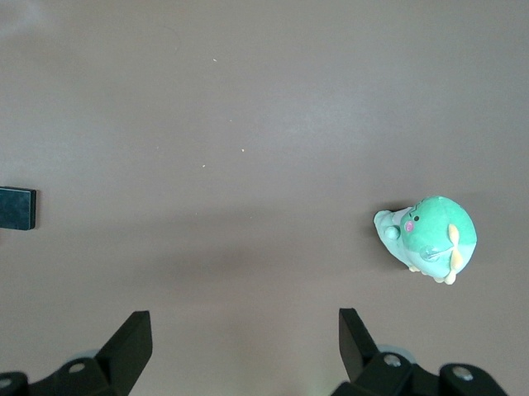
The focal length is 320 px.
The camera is 0.631m above the table.
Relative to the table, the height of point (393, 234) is 0.080m.
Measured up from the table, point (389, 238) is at 0.073m.
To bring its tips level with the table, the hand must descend 0.476m.
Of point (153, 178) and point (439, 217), point (153, 178) is lower.
